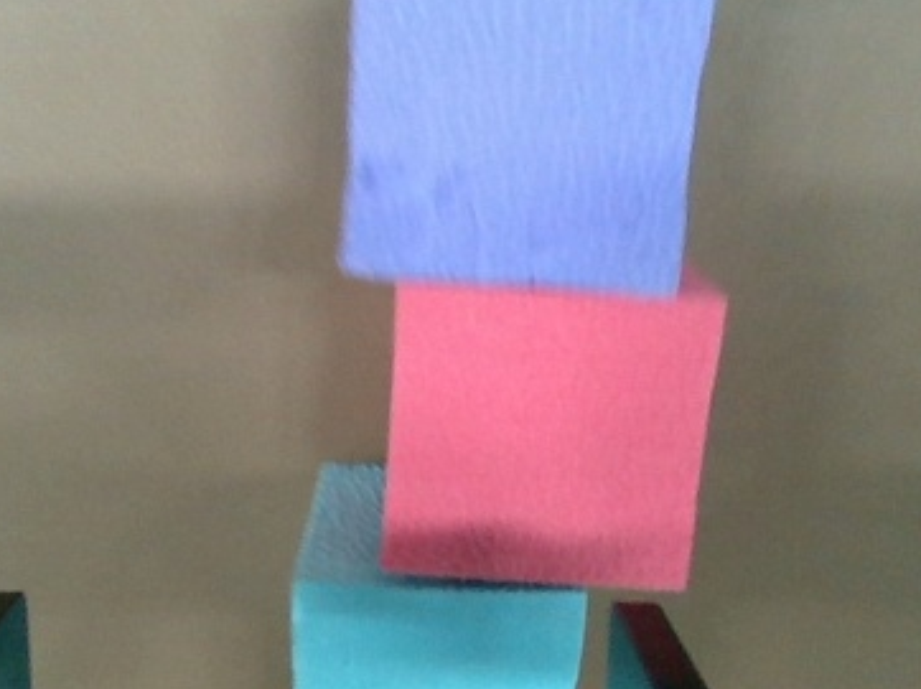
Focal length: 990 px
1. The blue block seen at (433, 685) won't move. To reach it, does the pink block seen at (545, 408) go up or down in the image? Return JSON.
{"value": "down"}
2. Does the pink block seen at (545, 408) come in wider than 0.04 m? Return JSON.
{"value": true}
